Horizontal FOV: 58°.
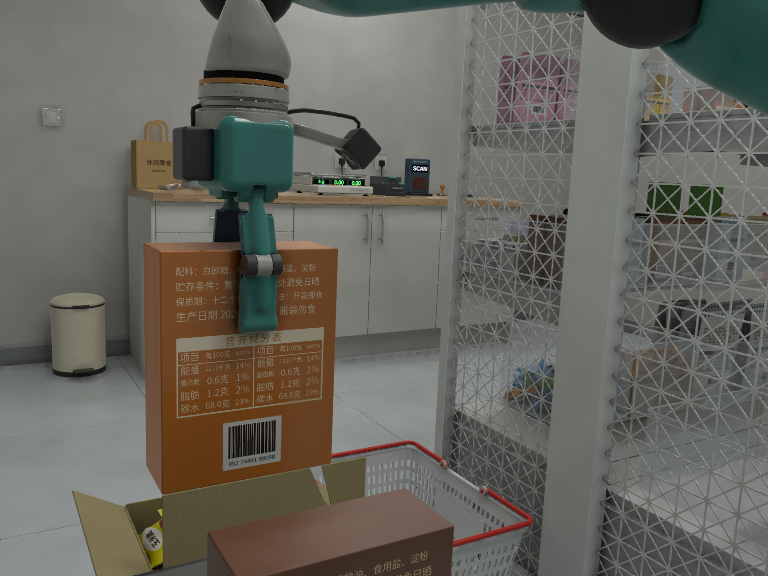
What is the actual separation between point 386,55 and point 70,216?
208.1 cm

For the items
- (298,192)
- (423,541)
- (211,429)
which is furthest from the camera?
(298,192)

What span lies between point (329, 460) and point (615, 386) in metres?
1.08

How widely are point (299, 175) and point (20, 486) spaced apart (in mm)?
2206

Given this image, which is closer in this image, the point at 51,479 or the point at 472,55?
the point at 472,55

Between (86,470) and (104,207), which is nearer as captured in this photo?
(86,470)

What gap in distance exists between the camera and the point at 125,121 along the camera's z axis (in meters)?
3.62

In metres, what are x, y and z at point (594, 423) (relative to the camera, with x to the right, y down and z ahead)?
(0.447, 0.287, 1.475)

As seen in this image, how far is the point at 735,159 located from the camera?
13.648ft

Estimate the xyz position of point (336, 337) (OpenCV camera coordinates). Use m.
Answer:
(-0.262, 0.273, 3.843)

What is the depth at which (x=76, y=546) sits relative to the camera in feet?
6.20

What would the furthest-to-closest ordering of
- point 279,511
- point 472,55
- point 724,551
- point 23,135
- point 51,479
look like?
point 23,135, point 51,479, point 472,55, point 724,551, point 279,511

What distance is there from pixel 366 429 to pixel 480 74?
2.82 m

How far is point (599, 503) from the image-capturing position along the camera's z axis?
59.47 inches

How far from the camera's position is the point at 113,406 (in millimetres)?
2990

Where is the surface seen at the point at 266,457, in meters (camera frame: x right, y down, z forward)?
(-0.087, 0.126, 0.517)

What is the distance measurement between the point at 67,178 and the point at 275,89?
3.44 metres

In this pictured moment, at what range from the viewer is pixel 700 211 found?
6.804 feet

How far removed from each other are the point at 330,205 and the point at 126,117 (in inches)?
45.42

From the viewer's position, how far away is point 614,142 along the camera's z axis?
4.577ft

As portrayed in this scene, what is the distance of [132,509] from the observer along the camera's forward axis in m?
1.36

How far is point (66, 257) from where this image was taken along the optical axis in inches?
140.93
